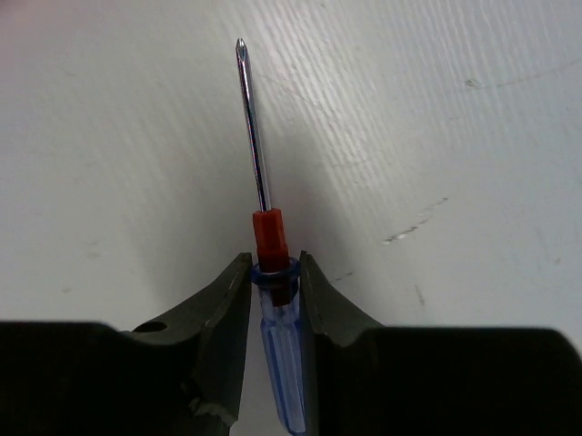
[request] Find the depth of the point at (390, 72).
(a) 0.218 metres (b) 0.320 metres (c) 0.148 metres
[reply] c
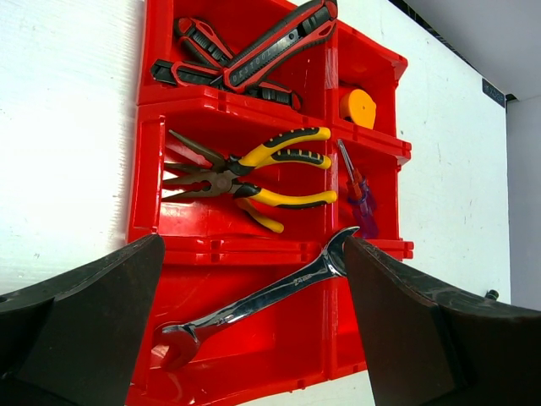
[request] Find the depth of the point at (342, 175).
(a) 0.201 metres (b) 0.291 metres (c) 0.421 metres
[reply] c
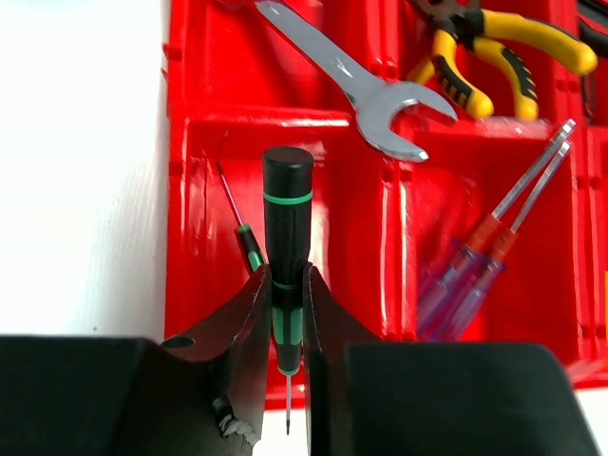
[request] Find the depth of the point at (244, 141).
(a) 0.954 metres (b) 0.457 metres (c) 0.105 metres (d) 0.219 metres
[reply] d
